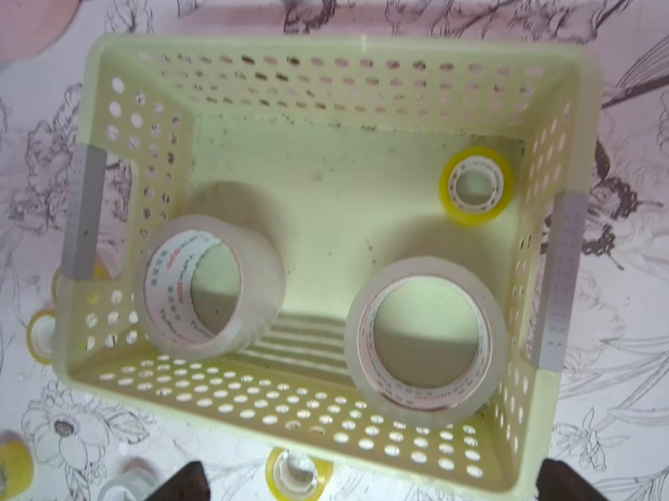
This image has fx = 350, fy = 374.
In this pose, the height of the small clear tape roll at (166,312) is 2.0 in.
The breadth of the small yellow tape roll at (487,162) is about 2.0 in.
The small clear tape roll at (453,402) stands 1.9 in high.
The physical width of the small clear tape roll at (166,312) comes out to 4.0 in.
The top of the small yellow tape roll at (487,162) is 0.7 in above the table.
